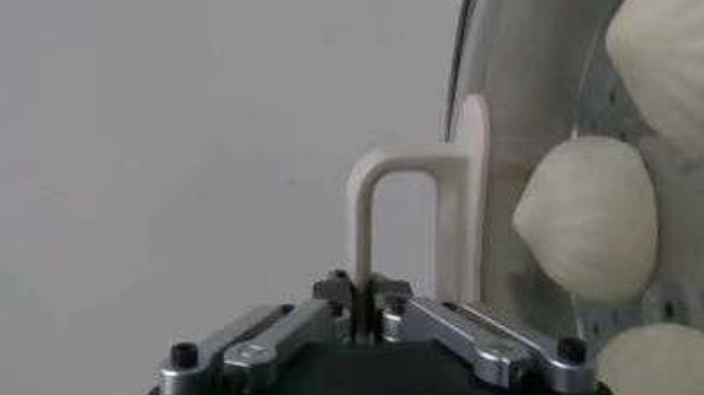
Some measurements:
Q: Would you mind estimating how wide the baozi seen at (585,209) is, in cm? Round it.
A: The real-world width of the baozi seen at (585,209) is close to 7 cm.
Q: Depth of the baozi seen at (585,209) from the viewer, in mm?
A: Seen from the camera, the baozi seen at (585,209) lies at a depth of 260 mm.
